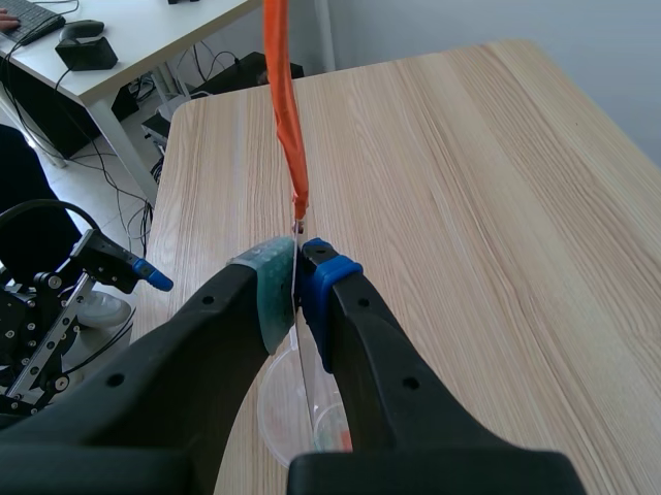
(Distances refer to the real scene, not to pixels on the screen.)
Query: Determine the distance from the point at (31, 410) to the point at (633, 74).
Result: 40.9 inches
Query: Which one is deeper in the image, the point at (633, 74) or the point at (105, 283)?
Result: the point at (633, 74)
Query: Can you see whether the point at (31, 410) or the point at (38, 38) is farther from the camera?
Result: the point at (38, 38)
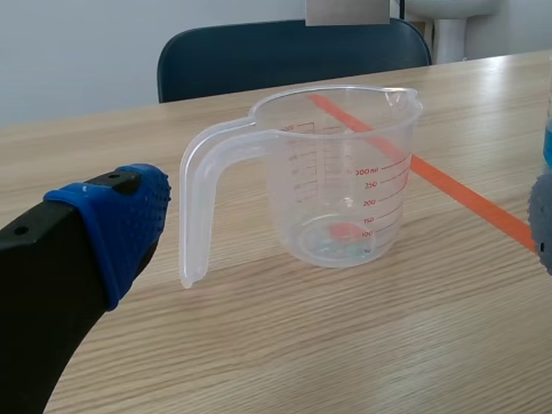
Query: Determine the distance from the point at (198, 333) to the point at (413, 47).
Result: 26.0 inches
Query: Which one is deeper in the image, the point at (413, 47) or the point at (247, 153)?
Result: the point at (413, 47)
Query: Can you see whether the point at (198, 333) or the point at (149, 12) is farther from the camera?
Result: the point at (149, 12)
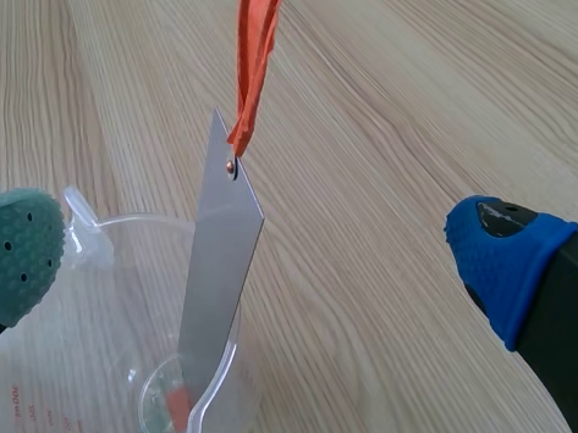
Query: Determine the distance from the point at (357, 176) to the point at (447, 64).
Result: 4.9 inches
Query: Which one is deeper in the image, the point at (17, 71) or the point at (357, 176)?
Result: the point at (17, 71)
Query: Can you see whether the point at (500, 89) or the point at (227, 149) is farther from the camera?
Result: the point at (500, 89)
